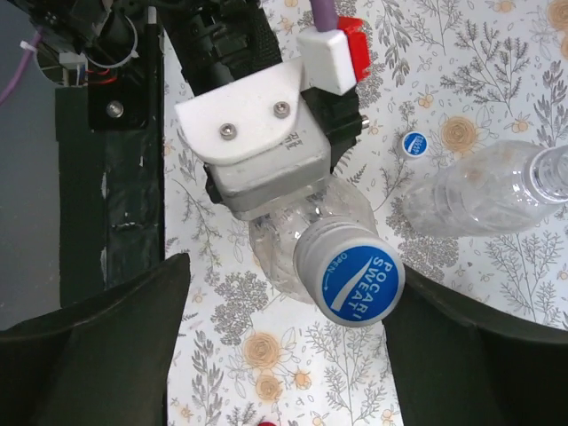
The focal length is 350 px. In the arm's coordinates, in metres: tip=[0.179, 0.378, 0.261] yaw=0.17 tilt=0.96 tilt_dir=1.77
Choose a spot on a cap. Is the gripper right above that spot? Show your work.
Cap: pixel (350, 271)
Going straight down, the gripper lands at: (281, 261)
Error right in the image ~ 0.022 m
Error up in the image ~ 0.000 m
Image right, in the arm's axes = (cos(yaw), sin(yaw)) = (cos(0.17), sin(0.17)) = (0.986, 0.169)
Image up, in the arm's axes = (-sin(yaw), cos(yaw)) = (-0.169, 0.986)
Move = error right * image right + error up * image up = 0.022 * (0.986, 0.169) + 0.000 * (-0.169, 0.986) = (0.022, 0.004) m
Target = tip + move = (0.179, 0.378) + (0.022, 0.004) = (0.201, 0.382) m
Length of the move = sqrt(0.022**2 + 0.004**2) = 0.022 m
Lined up (within 0.02 m)? 0.022 >= 0.02, so no
